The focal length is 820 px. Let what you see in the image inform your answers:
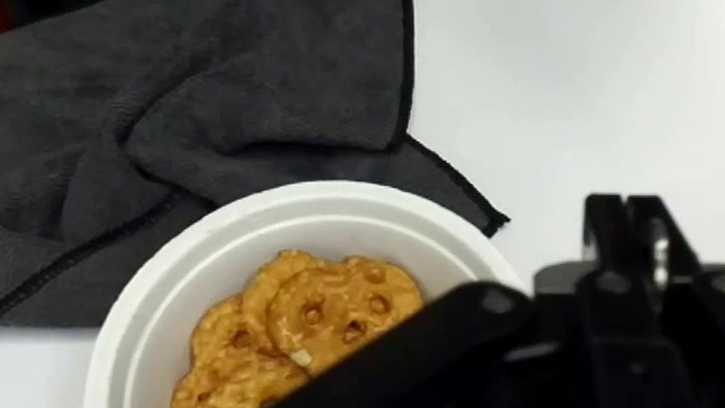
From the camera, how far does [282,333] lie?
308 millimetres

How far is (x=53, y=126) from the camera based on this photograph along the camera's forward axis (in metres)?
0.412

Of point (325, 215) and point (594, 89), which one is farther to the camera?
point (594, 89)

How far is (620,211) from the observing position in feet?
0.499

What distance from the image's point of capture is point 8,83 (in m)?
0.429

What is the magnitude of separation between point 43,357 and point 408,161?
0.570 ft

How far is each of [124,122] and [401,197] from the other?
0.128 m

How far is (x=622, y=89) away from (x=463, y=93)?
8.8 cm

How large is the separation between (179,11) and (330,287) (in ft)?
0.686

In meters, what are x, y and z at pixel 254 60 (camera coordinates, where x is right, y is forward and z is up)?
(-0.051, 0.400, 0.069)

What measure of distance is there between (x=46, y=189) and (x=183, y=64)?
0.079m

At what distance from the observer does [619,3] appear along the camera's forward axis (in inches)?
18.39

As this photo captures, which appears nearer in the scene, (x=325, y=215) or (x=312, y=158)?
(x=325, y=215)

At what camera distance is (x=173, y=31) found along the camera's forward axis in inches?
17.61

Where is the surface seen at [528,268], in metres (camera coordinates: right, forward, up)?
(0.076, 0.371, -0.030)

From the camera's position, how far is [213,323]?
1.047 ft

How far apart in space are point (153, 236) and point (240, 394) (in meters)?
0.088

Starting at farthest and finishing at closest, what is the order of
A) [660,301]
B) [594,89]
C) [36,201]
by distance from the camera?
[594,89] > [36,201] > [660,301]

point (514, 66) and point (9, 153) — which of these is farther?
point (514, 66)

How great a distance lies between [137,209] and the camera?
357mm

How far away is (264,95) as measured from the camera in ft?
1.250

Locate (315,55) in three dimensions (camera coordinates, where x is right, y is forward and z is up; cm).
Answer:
(-2.4, 43.8, 7.9)

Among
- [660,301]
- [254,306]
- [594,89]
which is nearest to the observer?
[660,301]
